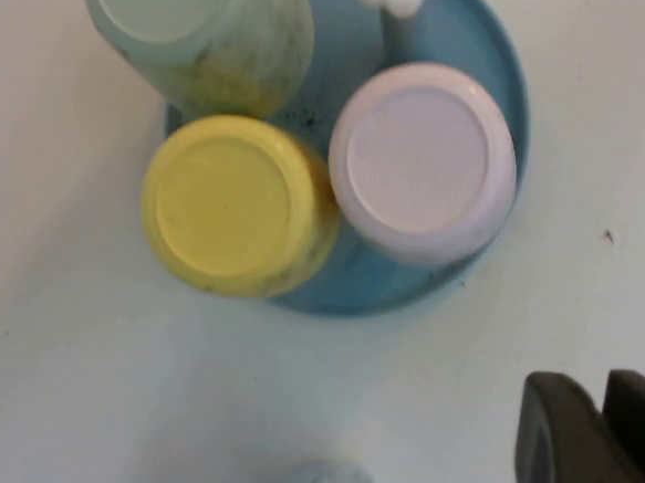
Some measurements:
### the depth at the cup at (422, 161)?
(A) 21.1 cm
(B) 32.9 cm
(C) 13.5 cm
(A)

### Compute the depth of the stand at (507, 76) in camera coordinates.
(A) 9.4 cm
(B) 17.7 cm
(C) 33.3 cm
(C)

### Depth to the point at (222, 319), please.
(A) 35.0 cm
(B) 79.9 cm
(C) 52.9 cm
(A)

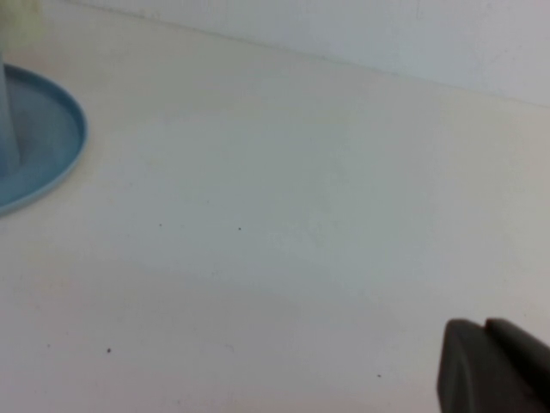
### the depth at the white table at (284, 215)?
(A) 121.7 cm
(B) 53.8 cm
(C) 35.8 cm
(D) 80.9 cm
(C)

### Compute the depth of the point at (245, 196) in camera coordinates.
(A) 25.1 cm
(B) 36.5 cm
(B)

### Depth to the point at (280, 379), please.
(A) 26.7 cm
(B) 15.2 cm
(A)

